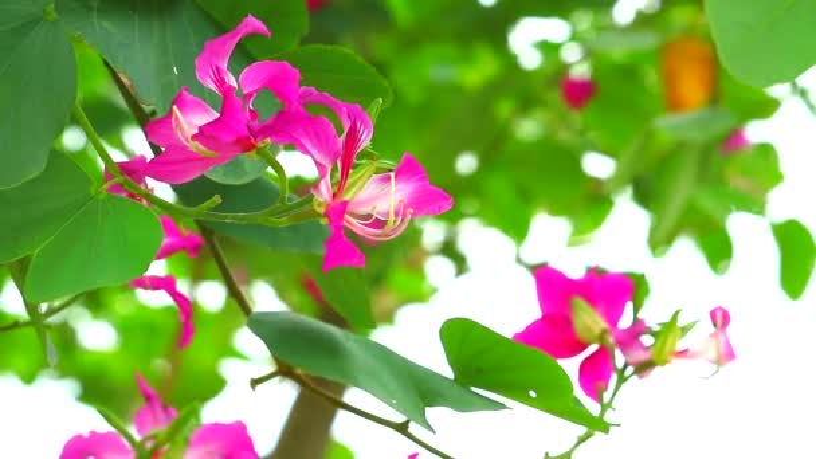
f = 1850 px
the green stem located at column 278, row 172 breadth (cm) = 0.6
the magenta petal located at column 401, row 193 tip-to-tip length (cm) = 6.0
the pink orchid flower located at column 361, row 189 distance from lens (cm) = 114.7
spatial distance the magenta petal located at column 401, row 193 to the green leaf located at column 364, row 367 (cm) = 11.3
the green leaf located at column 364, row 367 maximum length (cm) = 16.6
